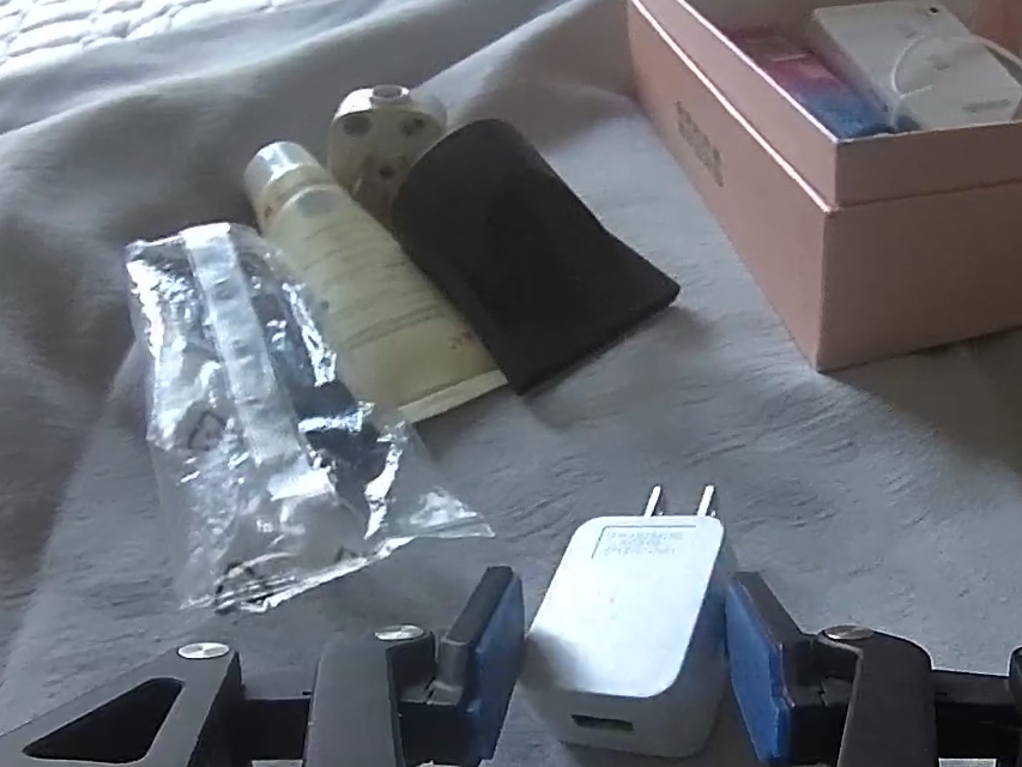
Scanning the photo from its right edge to its left, does the centre come after or before the open pink box located at (x=963, y=149)?

after

Would sliding the white plug charger a little rightward in the image bring it nearer to the cream tube?

no

If the camera had to face away from the open pink box located at (x=963, y=149), which way would it rotate, right or left?

left

Were this image turned on its side counterclockwise, would the white plug charger be shown below or above the cream tube?

above

Under the convention that brightness falls off with distance from the lens in a depth image, which object shows up more dimly, the white plug charger or the cream tube?

the cream tube

If a waterline drawn on the image rose steadily from its bottom edge, which of the cream tube or the white plug charger would it reach first?

the white plug charger

